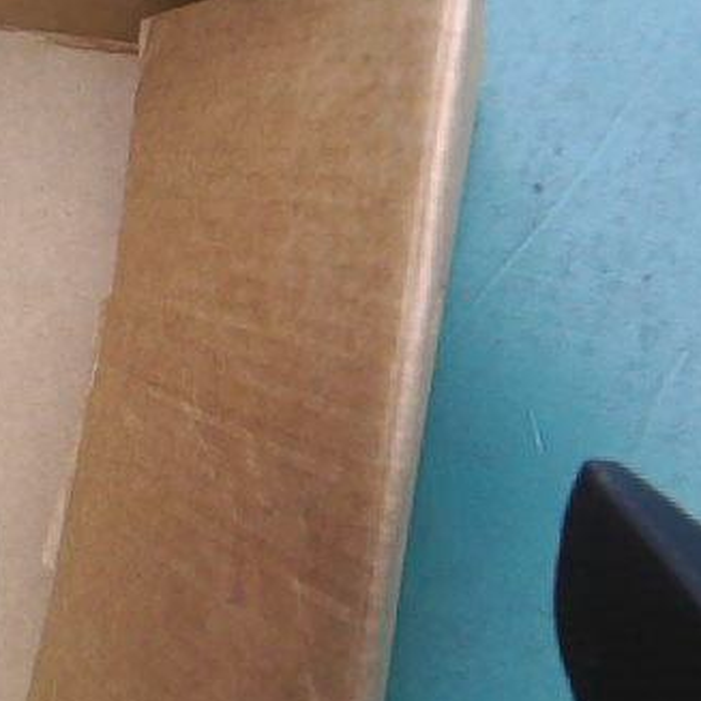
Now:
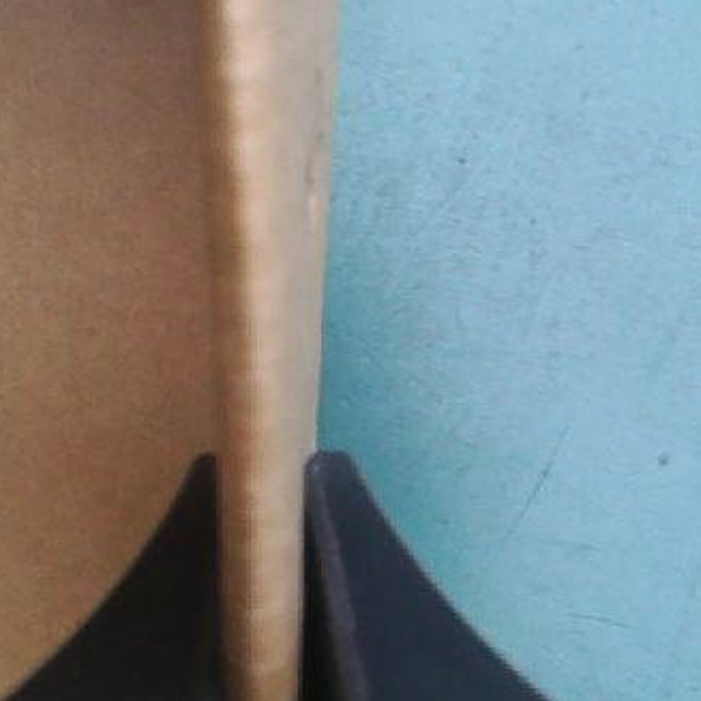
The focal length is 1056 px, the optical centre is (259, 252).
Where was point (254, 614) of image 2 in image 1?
moved
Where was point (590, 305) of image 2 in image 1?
out of view
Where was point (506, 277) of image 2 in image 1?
[604, 367]
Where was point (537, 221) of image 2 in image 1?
[650, 281]
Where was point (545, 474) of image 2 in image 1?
hidden
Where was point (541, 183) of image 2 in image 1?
[656, 222]
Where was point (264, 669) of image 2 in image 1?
moved
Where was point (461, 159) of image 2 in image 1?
[533, 189]
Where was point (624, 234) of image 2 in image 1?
out of view
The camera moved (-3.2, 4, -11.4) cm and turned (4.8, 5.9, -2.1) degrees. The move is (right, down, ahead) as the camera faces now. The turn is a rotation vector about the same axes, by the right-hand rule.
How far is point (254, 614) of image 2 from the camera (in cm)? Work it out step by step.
Same point in image 1: it moved, so can't triangulate
Depth ≈ 8.8 cm
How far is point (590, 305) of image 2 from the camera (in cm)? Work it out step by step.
Same point in image 1: out of view, so can't triangulate
Depth ≈ 35.1 cm
